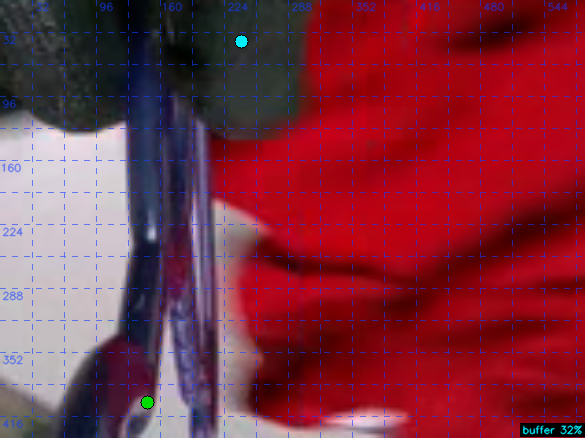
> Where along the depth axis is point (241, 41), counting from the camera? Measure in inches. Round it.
3
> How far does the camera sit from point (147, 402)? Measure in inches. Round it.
3
